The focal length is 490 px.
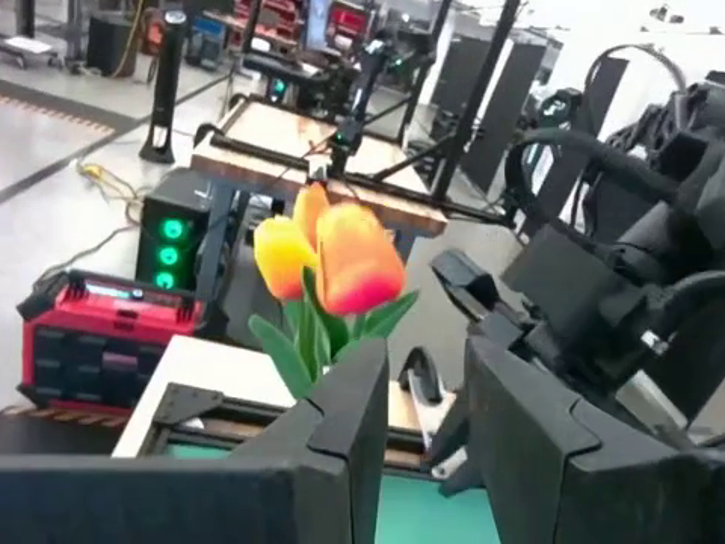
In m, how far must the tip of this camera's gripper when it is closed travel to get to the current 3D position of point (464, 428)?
0.165

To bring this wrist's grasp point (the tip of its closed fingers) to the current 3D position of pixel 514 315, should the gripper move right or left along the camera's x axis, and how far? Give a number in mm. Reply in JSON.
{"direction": "right", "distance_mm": 66}

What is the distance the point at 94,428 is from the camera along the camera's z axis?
4.845 ft

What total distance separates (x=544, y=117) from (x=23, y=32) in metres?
5.167

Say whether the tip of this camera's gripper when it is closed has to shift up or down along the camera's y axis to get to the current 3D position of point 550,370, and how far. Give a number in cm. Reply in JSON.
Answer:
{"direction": "down", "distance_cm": 3.0}

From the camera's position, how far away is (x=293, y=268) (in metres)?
0.249

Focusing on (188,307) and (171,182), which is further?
(171,182)

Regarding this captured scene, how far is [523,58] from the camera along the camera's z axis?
415.1 cm

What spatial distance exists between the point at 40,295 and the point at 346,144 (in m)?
0.966

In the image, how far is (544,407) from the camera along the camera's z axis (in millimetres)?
70

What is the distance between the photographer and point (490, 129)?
434.4 cm

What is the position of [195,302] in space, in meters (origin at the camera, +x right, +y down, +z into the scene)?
(-0.505, 0.095, 1.514)

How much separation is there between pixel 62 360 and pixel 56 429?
0.672 ft

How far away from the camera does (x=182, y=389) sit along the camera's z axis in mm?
540

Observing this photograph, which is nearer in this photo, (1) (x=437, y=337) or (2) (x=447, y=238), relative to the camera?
(1) (x=437, y=337)

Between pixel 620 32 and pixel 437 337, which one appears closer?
pixel 437 337

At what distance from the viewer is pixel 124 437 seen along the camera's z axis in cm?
48.2

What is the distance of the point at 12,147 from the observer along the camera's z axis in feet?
10.270

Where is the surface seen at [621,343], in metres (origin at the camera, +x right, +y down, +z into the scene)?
(0.120, 0.033, 0.219)

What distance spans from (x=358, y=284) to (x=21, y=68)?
5.694m

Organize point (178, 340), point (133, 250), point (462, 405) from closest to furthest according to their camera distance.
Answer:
point (462, 405)
point (178, 340)
point (133, 250)

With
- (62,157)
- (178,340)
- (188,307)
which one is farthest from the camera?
(62,157)

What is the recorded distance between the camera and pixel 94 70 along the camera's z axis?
16.580ft

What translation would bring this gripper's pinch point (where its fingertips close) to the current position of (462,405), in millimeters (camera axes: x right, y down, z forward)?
(38, 51, 149)

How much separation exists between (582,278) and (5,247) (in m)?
2.604

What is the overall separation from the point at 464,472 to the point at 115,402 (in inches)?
60.31

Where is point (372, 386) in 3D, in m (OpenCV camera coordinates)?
(0.002, 0.018, 0.078)
